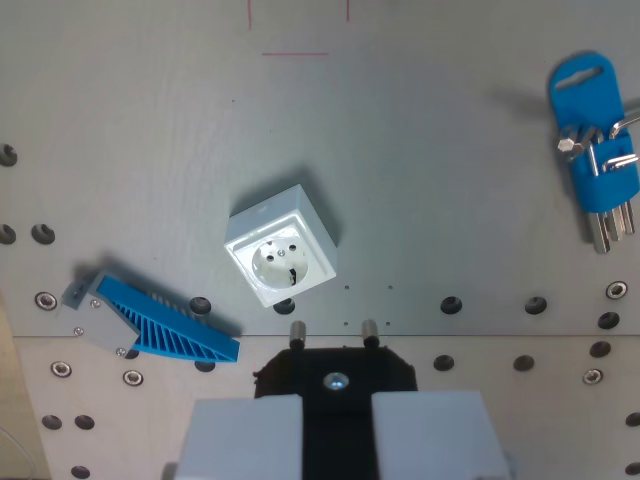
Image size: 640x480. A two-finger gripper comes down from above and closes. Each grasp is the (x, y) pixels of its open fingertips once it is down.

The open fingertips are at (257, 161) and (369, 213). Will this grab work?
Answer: No

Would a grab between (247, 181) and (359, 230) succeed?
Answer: No

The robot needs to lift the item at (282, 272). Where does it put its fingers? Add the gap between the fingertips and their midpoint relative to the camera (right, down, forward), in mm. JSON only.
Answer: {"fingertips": [[231, 213], [339, 262]], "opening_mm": 90, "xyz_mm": [-30, -3, 452]}

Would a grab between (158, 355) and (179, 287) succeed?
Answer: Yes

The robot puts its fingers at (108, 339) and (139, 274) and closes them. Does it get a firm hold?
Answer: Yes

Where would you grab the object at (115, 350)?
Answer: [[149, 356], [168, 277]]

